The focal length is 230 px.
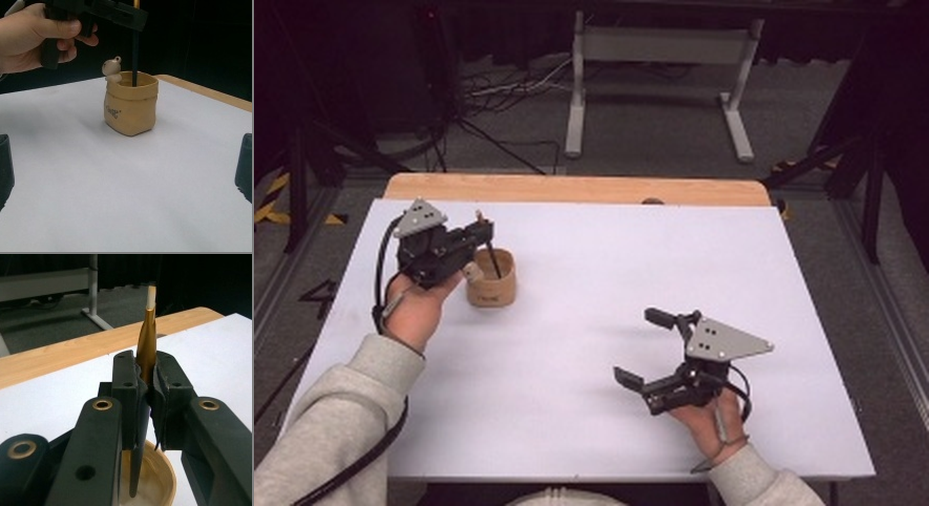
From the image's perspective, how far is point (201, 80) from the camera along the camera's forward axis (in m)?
1.507

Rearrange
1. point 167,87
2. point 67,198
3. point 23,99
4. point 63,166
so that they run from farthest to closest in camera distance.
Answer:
point 167,87
point 23,99
point 63,166
point 67,198

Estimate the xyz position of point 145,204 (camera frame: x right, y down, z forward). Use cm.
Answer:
(1.8, 7.7, 22.7)

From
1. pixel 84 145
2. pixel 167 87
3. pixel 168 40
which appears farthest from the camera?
pixel 168 40

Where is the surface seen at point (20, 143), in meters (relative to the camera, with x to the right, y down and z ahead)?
(-0.150, 0.025, 0.311)

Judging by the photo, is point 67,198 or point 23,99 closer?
point 67,198

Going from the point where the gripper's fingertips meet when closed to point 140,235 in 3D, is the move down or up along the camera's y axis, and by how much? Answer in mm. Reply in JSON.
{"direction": "down", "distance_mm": 87}

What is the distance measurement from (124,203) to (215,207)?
0.289ft

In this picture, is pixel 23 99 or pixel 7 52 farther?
pixel 23 99

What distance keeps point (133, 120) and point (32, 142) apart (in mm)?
147

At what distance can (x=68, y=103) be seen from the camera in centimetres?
44.2

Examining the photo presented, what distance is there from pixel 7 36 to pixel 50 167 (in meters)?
0.166

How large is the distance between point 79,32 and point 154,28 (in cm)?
117.6

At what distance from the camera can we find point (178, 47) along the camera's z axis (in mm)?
1485

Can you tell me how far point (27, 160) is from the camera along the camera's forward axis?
0.276m

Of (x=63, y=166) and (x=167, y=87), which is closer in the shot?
(x=63, y=166)

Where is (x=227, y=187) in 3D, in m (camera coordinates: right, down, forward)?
(0.107, 0.066, 0.256)

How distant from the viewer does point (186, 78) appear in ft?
5.176

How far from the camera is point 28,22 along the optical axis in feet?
0.860

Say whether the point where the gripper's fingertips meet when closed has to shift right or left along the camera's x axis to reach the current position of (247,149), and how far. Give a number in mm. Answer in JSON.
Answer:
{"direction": "right", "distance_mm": 43}

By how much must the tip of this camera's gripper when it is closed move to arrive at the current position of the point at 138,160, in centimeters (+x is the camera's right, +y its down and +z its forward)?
(1.7, 3.7, 17.8)

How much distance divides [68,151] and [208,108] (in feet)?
0.913

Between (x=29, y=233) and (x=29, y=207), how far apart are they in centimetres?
3.0

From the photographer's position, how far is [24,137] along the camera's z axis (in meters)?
0.324

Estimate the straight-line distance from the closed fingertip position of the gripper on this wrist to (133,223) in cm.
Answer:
12.4

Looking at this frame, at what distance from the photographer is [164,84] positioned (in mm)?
564

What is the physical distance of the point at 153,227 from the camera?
20.4 cm
